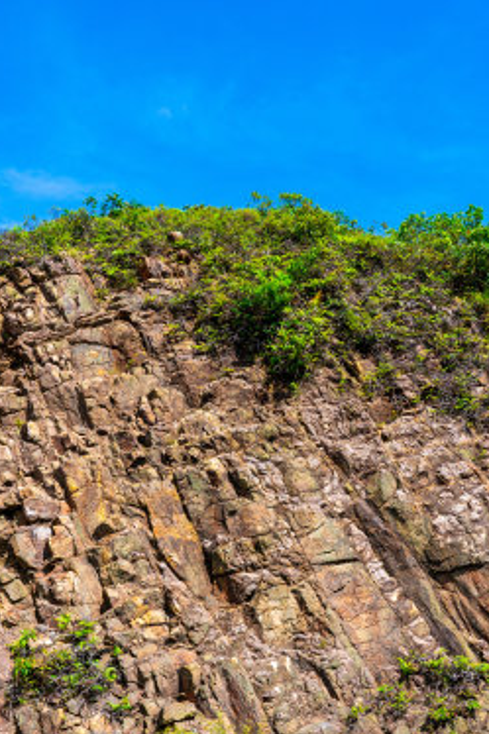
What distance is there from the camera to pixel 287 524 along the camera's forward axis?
13.6 m

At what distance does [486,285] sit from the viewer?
19840 mm

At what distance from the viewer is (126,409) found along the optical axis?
1551cm

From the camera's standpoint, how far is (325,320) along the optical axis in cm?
1777

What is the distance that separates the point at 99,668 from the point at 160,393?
6210mm

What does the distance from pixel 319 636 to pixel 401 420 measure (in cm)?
557

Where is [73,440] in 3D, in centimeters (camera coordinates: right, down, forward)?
(-358, 155, 1468)

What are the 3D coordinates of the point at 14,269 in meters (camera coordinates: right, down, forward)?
(-6.24, -2.62, 19.22)

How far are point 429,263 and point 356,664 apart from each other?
11873mm

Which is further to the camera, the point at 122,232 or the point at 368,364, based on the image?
the point at 122,232

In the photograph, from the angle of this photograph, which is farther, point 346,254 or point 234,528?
point 346,254

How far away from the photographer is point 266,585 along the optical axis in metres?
12.8

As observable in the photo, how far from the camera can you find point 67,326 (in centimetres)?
1750

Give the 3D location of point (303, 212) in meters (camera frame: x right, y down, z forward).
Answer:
(1.71, -4.49, 21.22)

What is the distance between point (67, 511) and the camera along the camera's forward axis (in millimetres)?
13616

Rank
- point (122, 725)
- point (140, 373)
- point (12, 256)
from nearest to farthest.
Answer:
1. point (122, 725)
2. point (140, 373)
3. point (12, 256)

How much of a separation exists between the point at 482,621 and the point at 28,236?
15.3 m

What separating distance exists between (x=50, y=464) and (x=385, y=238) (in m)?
11.9

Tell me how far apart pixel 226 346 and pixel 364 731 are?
8997mm

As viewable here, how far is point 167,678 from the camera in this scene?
11.5 meters

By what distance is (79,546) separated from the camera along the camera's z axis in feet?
42.9

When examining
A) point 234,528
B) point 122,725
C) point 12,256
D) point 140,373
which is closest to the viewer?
point 122,725
